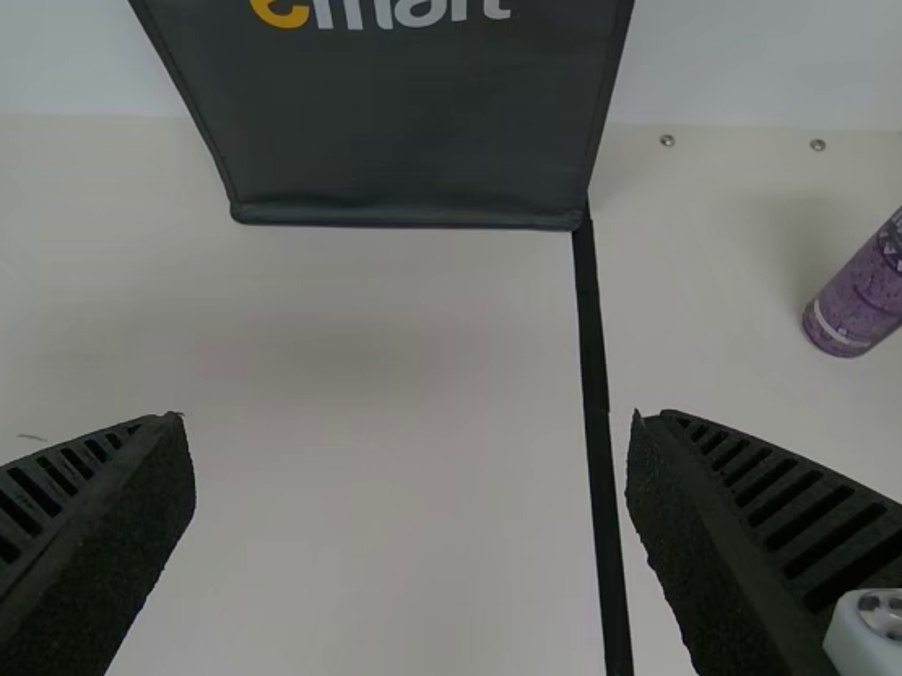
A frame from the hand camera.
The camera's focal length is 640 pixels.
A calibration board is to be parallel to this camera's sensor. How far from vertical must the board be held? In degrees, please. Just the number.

61

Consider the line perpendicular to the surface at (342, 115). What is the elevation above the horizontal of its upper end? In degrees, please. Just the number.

0

